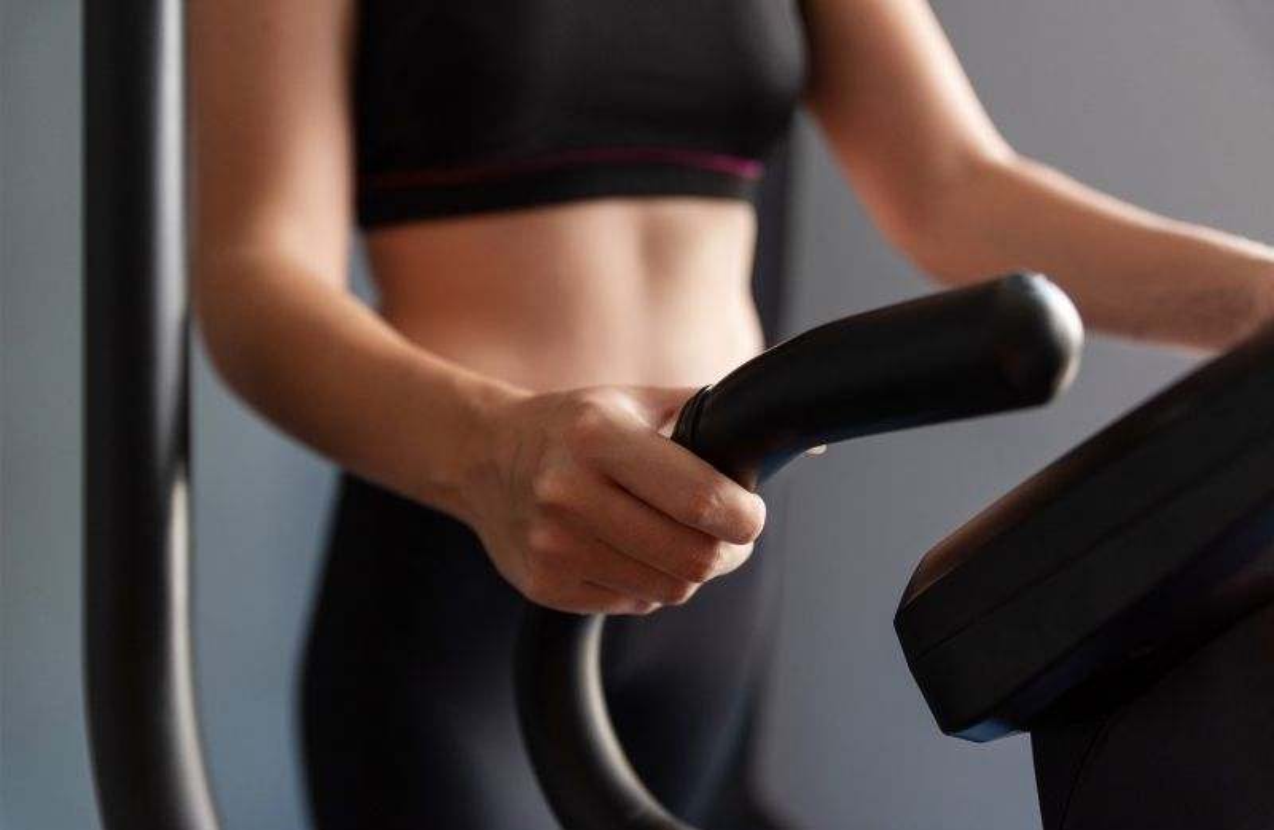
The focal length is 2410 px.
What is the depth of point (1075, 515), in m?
0.822
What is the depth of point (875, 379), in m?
0.862
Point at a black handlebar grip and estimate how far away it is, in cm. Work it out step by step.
Position in the image: (887, 373)
Endpoints: (674, 437), (1078, 319)
Span in pixels = √((1078 − 674)² + (437 − 319)²) = 421 px
True span ≈ 15.0 cm
Distance from the camera = focal length × true span ÷ span in pixels = 2410 × 15.0 ÷ 421 = 85.9 cm
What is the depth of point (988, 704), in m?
0.840
